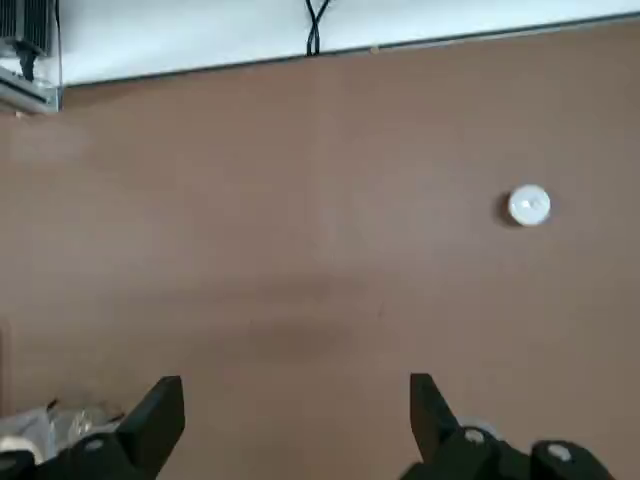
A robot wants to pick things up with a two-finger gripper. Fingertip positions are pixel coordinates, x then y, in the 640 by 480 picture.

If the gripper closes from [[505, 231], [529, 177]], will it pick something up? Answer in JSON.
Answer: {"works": true}

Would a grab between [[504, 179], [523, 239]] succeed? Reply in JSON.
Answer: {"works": true}

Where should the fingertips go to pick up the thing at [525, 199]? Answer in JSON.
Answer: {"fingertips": [[515, 182], [530, 231]]}

